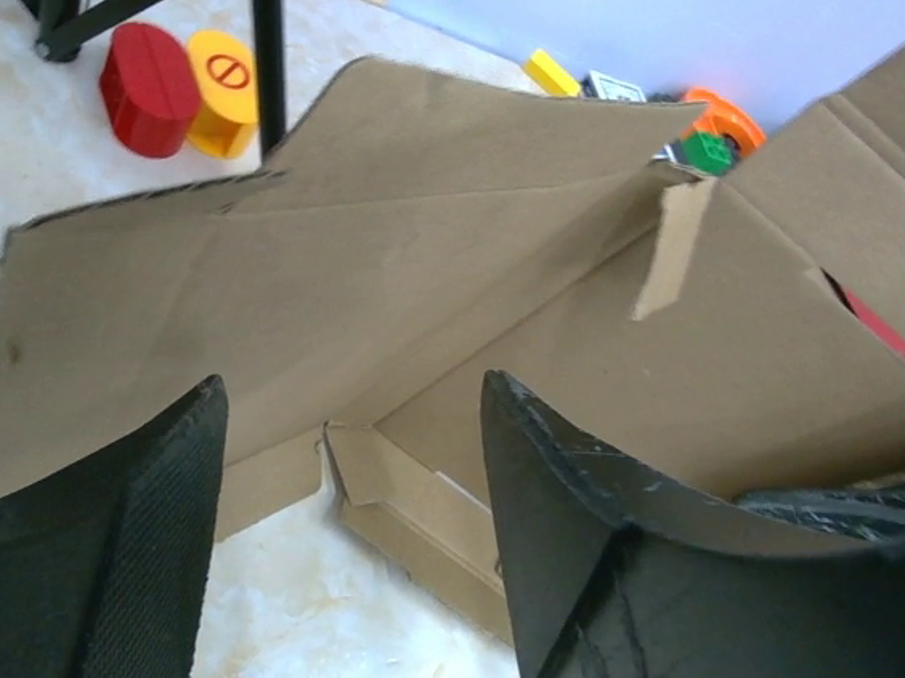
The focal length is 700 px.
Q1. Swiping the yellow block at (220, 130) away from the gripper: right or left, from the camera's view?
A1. left

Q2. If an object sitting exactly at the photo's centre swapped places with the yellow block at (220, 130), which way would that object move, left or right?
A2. left

